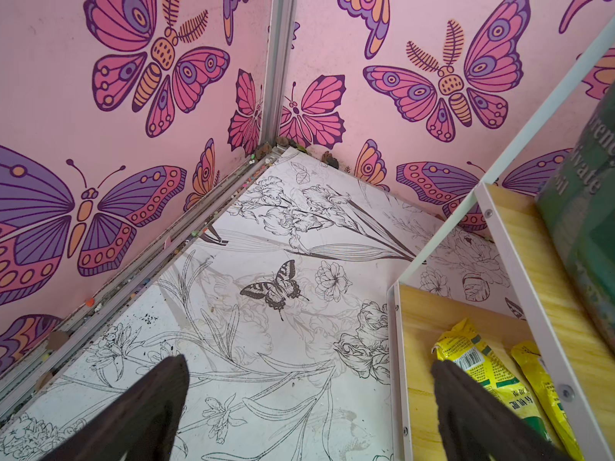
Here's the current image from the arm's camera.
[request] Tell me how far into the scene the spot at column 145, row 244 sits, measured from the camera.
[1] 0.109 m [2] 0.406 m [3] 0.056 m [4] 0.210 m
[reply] [2] 0.406 m
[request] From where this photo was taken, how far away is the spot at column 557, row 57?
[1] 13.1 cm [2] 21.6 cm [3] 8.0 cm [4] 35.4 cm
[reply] [4] 35.4 cm
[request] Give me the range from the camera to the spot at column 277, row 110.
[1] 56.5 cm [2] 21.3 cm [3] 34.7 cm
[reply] [1] 56.5 cm
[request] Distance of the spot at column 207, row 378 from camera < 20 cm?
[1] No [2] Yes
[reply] [1] No
